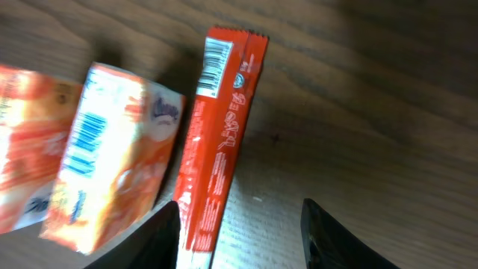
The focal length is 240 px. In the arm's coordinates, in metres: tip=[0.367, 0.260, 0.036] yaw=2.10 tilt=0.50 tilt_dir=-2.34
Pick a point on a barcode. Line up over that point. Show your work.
Barcode: at (218, 48)
Spot straight below the gripper: (247, 199)
Offset right in the image ≈ -0.014 m
Offset up in the image ≈ 0.083 m
Image right, in the arm's axes = (cos(yaw), sin(yaw)) = (cos(2.10), sin(2.10)) = (-0.505, 0.863)
Image up, in the arm's axes = (-sin(yaw), cos(yaw)) = (-0.863, -0.505)
Move = offset right * image right + offset up * image up = -0.014 * (-0.505, 0.863) + 0.083 * (-0.863, -0.505) = (-0.065, -0.054) m
Goal = tip + move = (0.367, 0.260) + (-0.065, -0.054) = (0.302, 0.206) m
Length of the move = sqrt((-0.065)^2 + (-0.054)^2) = 0.085 m
Lined up already (within 0.02 m)? 0.085 >= 0.02, so no
